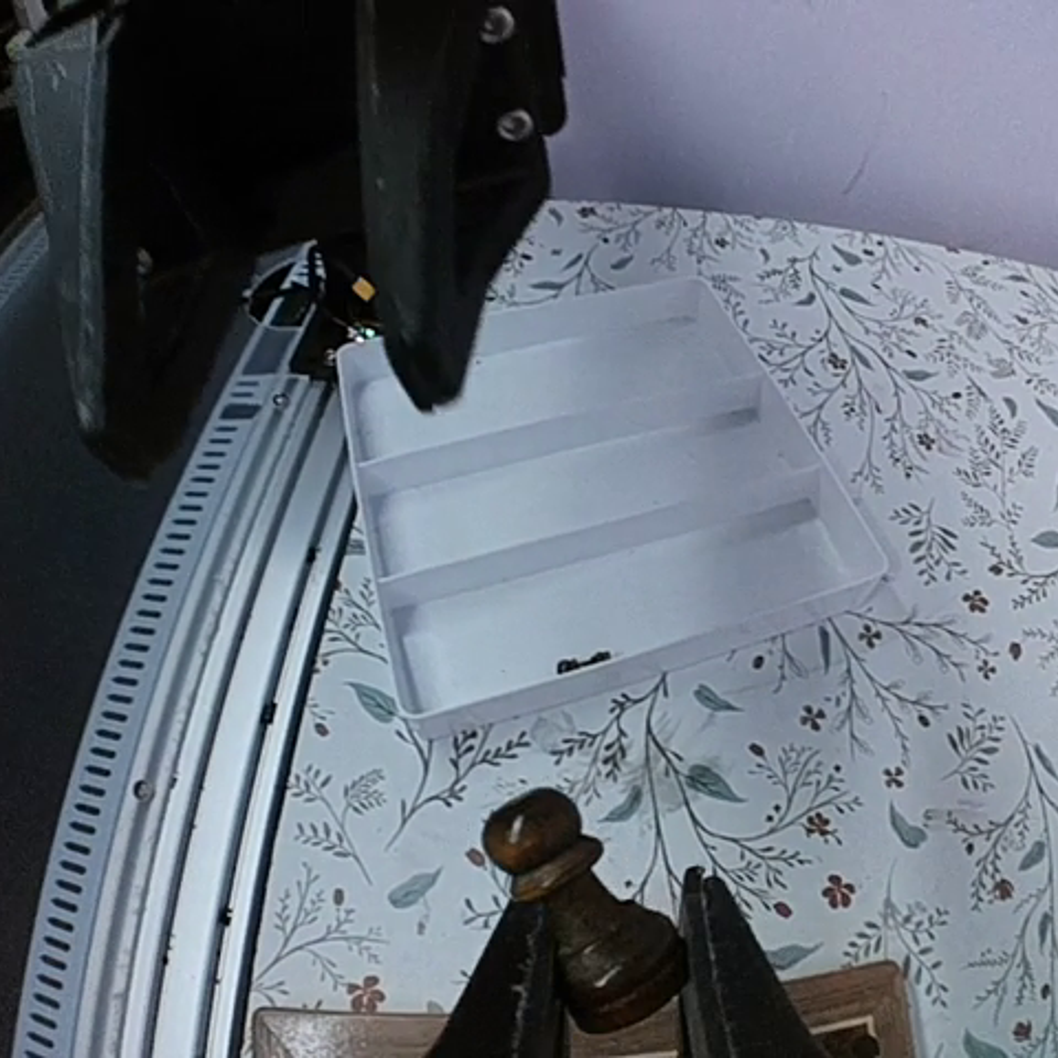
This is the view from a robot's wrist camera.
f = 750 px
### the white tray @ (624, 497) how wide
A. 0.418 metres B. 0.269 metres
B

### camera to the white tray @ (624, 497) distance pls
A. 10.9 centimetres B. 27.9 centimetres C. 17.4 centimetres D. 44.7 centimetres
D

